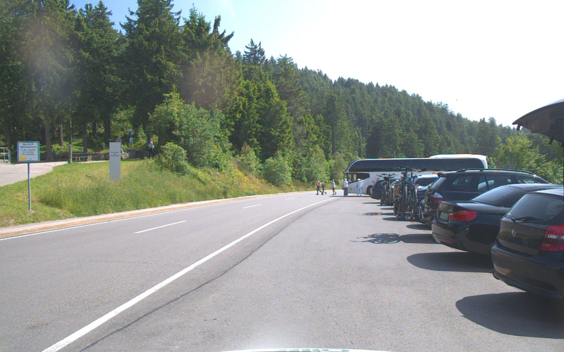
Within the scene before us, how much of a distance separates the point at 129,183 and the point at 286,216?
49.0ft

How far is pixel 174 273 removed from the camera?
7555mm

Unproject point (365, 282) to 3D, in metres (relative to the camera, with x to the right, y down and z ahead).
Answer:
(1.14, 1.51, 6.89)

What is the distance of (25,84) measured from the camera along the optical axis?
171 ft

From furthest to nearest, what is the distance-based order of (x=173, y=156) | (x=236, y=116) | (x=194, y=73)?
(x=236, y=116) → (x=194, y=73) → (x=173, y=156)

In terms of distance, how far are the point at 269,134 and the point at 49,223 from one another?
56444 mm

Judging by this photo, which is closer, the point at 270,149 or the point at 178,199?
the point at 178,199

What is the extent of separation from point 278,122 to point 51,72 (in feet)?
107

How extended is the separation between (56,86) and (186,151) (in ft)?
108

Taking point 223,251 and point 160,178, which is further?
point 160,178

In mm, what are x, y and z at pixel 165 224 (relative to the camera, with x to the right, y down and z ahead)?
(-4182, 1694, 16369)

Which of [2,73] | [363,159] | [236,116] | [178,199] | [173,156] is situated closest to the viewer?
[178,199]

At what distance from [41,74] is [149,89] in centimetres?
1184

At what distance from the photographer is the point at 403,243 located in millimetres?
10543

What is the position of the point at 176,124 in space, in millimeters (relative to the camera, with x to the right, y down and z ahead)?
(-9803, -4102, 42072)

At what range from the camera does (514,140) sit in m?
32.1

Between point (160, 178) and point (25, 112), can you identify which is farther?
point (25, 112)

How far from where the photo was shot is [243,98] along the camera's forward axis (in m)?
65.1

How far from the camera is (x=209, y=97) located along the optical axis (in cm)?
5246

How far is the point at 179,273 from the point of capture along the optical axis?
762 centimetres

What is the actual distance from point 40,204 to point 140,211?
475 cm

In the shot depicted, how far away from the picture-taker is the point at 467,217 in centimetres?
802

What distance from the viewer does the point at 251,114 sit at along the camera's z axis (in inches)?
2779
